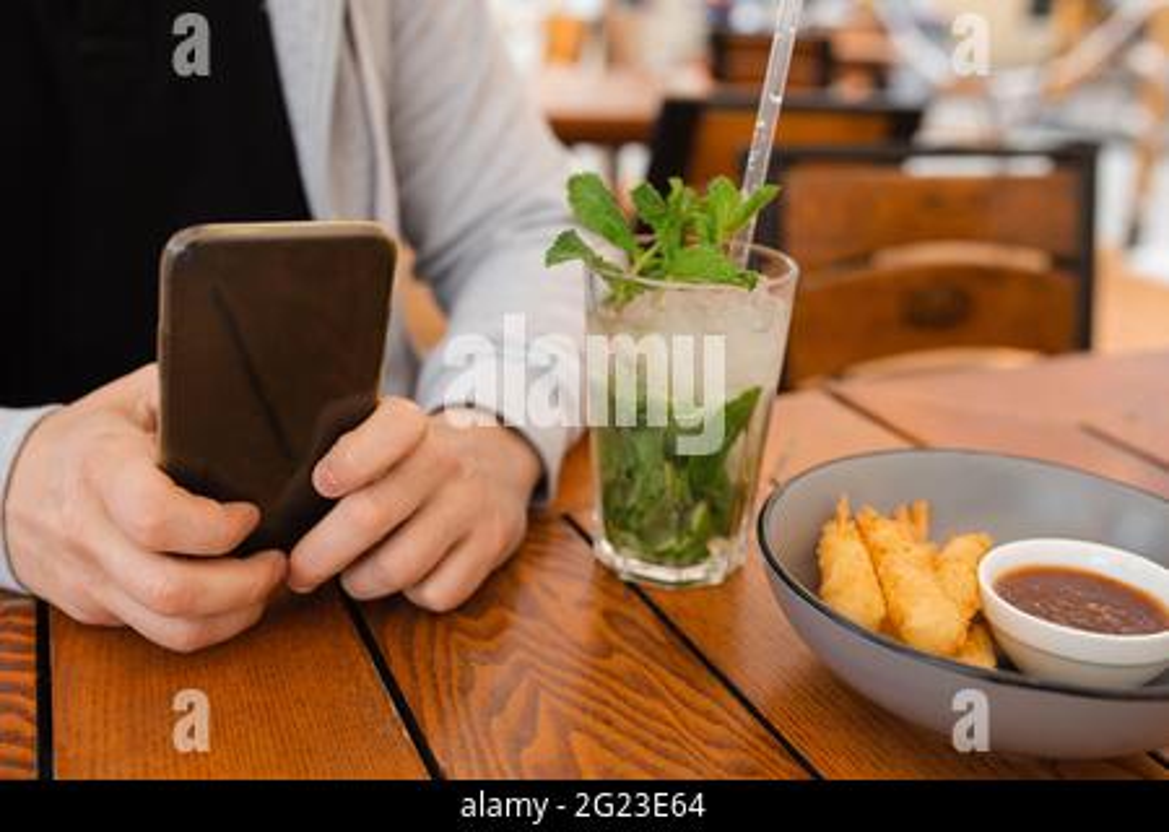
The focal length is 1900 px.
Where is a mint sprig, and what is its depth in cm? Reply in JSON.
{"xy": [668, 235], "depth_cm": 79.9}
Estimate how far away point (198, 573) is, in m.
0.74
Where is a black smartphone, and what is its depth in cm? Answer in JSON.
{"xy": [268, 360], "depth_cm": 71.8}
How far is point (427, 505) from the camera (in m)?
0.81
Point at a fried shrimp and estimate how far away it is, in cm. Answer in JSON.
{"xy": [850, 573], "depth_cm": 75.1}
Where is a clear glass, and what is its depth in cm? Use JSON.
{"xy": [681, 417], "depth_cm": 80.2}
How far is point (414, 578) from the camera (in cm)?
79.3
